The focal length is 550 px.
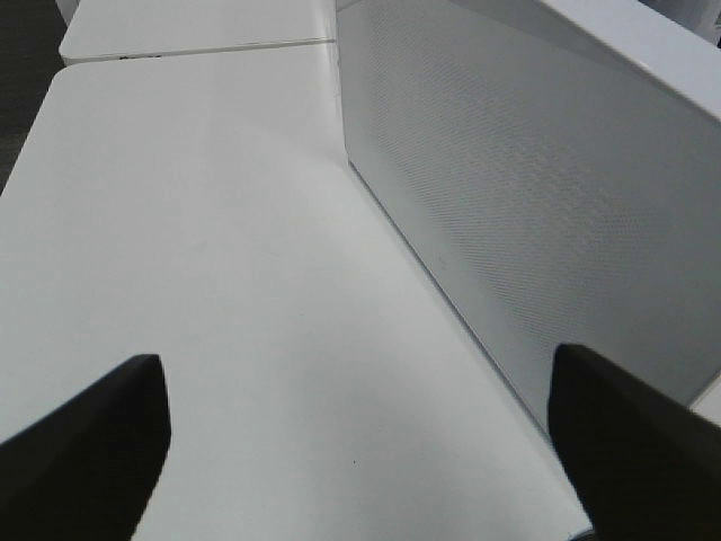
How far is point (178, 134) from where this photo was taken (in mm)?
569

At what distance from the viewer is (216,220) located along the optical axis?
19.33 inches

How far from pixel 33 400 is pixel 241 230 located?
0.196 metres

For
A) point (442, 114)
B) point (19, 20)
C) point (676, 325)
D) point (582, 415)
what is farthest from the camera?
point (19, 20)

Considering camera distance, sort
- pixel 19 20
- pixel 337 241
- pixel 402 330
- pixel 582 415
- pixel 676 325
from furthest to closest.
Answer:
pixel 19 20
pixel 337 241
pixel 402 330
pixel 676 325
pixel 582 415

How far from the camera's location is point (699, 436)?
8.2 centimetres

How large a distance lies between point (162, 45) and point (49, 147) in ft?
0.647

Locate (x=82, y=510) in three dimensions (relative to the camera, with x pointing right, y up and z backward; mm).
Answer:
(-42, -41, -86)

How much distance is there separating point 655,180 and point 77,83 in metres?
0.627

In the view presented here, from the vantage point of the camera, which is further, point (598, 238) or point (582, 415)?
point (598, 238)

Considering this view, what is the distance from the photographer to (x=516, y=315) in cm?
33.3

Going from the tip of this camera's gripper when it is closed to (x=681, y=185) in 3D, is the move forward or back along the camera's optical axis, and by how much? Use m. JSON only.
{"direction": "forward", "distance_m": 0.072}

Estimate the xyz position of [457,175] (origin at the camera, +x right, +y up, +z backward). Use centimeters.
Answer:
(6.0, 4.3, -33.7)

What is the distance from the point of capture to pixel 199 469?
1.162 ft

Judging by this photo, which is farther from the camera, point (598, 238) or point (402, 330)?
point (402, 330)

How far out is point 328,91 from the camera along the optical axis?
0.604 metres

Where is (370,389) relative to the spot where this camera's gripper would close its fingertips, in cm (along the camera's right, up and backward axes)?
(0.8, -6.7, -26.2)

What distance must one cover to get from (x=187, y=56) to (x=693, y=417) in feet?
2.211

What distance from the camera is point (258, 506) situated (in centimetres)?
33.9

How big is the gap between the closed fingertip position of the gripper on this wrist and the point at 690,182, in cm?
14.1

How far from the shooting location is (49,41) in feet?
6.879

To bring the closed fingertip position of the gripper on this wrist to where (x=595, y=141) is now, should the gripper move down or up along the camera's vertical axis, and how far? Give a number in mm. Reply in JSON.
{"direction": "up", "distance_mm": 73}

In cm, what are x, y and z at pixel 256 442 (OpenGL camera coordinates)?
(-6.6, -12.8, -36.4)

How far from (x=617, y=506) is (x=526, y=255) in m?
0.211

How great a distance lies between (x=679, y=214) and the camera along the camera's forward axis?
0.197 meters

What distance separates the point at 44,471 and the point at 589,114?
0.696ft

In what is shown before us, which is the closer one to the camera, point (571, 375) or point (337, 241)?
point (571, 375)
